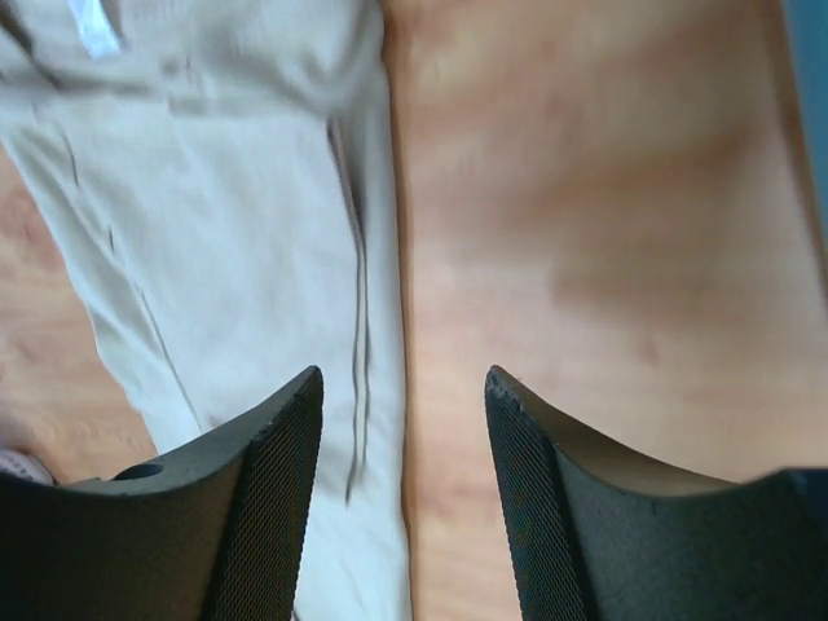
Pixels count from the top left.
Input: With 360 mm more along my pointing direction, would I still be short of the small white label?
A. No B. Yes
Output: A. No
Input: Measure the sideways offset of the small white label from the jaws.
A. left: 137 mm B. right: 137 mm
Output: A. left: 137 mm
